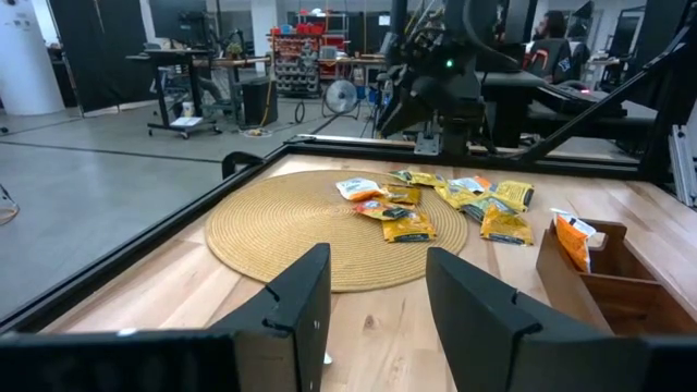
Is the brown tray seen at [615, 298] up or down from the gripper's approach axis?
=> down
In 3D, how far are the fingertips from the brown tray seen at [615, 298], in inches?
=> 12.4
